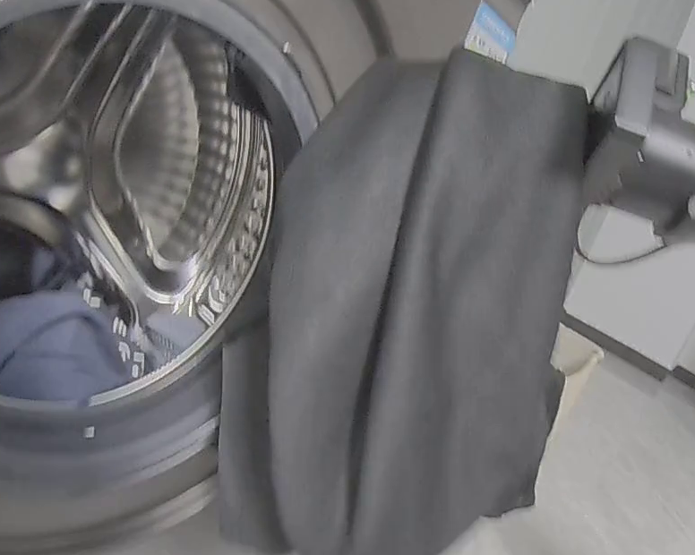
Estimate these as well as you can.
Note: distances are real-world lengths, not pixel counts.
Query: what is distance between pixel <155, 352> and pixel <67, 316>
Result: 0.203 m
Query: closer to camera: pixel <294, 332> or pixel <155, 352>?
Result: pixel <294, 332>
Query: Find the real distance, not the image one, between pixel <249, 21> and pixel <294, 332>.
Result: 0.190 m
